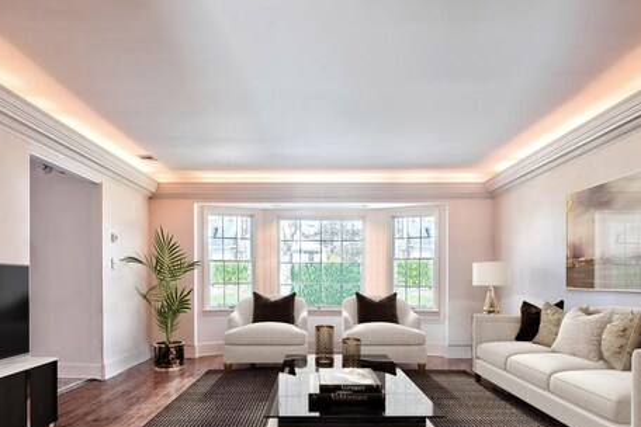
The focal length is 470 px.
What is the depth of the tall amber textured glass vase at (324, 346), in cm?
420.7
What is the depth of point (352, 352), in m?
3.871
